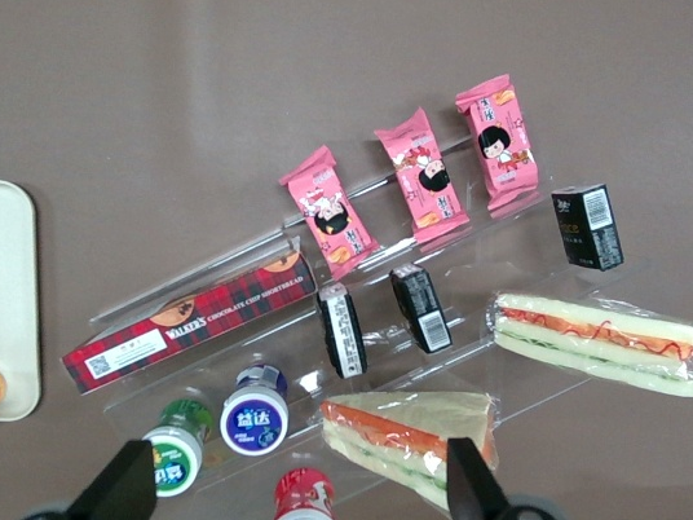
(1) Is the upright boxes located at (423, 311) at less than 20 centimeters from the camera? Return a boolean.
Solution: false
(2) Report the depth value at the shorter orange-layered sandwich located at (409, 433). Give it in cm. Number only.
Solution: 37.1
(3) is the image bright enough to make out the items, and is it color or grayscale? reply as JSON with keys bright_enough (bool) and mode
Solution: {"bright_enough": true, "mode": "color"}
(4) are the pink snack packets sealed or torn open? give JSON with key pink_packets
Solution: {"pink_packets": "sealed"}
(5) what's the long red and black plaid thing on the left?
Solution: a box of Walkers cookies
